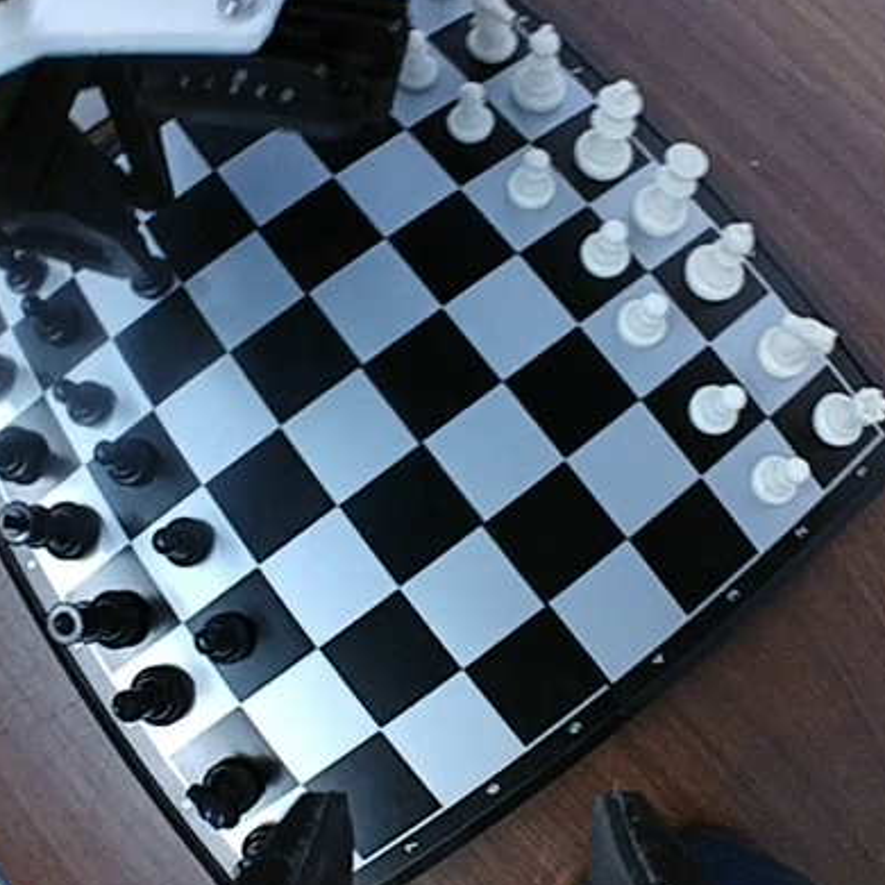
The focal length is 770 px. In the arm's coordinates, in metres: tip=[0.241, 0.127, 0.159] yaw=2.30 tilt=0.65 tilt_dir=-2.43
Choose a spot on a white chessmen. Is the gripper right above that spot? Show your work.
White chessmen: pixel (661, 205)
Where the gripper would land: (464, 708)
Error right in the image ≈ 0.068 m
Error up in the image ≈ 0.158 m
Image right, in the arm's axes = (cos(yaw), sin(yaw)) = (cos(2.30), sin(2.30)) = (-0.666, 0.746)
Image up, in the arm's axes = (-sin(yaw), cos(yaw)) = (-0.746, -0.666)
Move = error right · image right + error up · image up = 0.068 · (-0.666, 0.746) + 0.158 · (-0.746, -0.666) = (-0.163, -0.054) m
Goal = tip + move = (0.241, 0.127) + (-0.163, -0.054) = (0.078, 0.073) m
Length of the move = √((-0.163)² + (-0.054)²) = 0.172 m
Lined up (within 0.02 m)? 0.172 ≥ 0.02, so no
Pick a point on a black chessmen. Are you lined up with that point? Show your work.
Black chessmen: pixel (17, 450)
Where the gripper would land: (464, 708)
Error right in the image ≈ -0.148 m
Error up in the image ≈ 0.079 m
Image right, in the arm's axes = (cos(yaw), sin(yaw)) = (cos(2.30), sin(2.30)) = (-0.666, 0.746)
Image up, in the arm's axes = (-sin(yaw), cos(yaw)) = (-0.746, -0.666)
Move = error right · image right + error up · image up = -0.148 · (-0.666, 0.746) + 0.079 · (-0.746, -0.666) = (0.040, -0.163) m
Goal = tip + move = (0.241, 0.127) + (0.040, -0.163) = (0.281, -0.036) m
Length of the move = √(0.040² + (-0.163)²) = 0.168 m
Lined up (within 0.02 m)? 0.168 ≥ 0.02, so no
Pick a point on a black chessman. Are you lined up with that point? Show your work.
Black chessman: pixel (162, 693)
Where the gripper would land: (464, 708)
Error right in the image ≈ -0.093 m
Error up in the image ≈ 0.003 m
Image right, in the arm's axes = (cos(yaw), sin(yaw)) = (cos(2.30), sin(2.30)) = (-0.666, 0.746)
Image up, in the arm's axes = (-sin(yaw), cos(yaw)) = (-0.746, -0.666)
Move = error right · image right + error up · image up = -0.093 · (-0.666, 0.746) + 0.003 · (-0.746, -0.666) = (0.060, -0.071) m
Goal = tip + move = (0.241, 0.127) + (0.060, -0.071) = (0.301, 0.056) m
Length of the move = √(0.060² + (-0.071)²) = 0.093 m
Lined up (within 0.02 m)? 0.093 ≥ 0.02, so no
